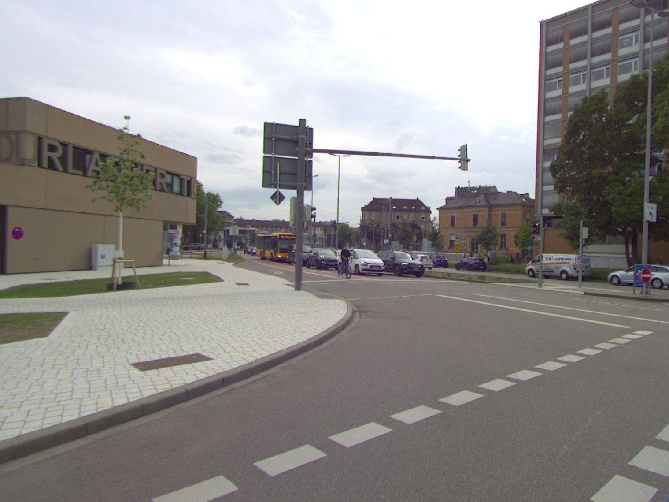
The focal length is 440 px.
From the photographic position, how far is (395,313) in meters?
10.5

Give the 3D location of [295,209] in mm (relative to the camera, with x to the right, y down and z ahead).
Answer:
(-1452, -1519, 16603)

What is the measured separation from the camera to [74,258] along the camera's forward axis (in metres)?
22.4

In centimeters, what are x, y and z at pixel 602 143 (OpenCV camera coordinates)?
(2300, -887, 3632)

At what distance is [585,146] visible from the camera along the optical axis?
37115mm

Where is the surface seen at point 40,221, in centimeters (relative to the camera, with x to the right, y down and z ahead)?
(-1336, -129, 2062)

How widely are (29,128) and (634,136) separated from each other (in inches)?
1612

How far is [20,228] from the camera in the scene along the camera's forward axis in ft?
64.6

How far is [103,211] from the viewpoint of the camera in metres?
24.1

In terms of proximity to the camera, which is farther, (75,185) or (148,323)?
(75,185)

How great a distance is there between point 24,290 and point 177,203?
630 inches

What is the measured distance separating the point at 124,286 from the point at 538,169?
6836 centimetres

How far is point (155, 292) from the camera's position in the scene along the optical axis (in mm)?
14016

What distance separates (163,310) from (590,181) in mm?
37769

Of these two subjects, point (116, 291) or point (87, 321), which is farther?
point (116, 291)

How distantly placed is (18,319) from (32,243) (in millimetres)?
13108

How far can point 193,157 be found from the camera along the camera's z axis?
1249 inches

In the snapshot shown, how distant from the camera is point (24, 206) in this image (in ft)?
65.3

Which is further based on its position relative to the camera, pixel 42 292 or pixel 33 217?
pixel 33 217

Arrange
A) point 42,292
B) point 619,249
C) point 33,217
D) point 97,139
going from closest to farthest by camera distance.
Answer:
point 42,292
point 33,217
point 97,139
point 619,249

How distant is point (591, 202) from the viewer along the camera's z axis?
129 ft

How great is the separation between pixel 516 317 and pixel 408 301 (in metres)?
3.57

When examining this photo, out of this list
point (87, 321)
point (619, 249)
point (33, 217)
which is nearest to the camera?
point (87, 321)
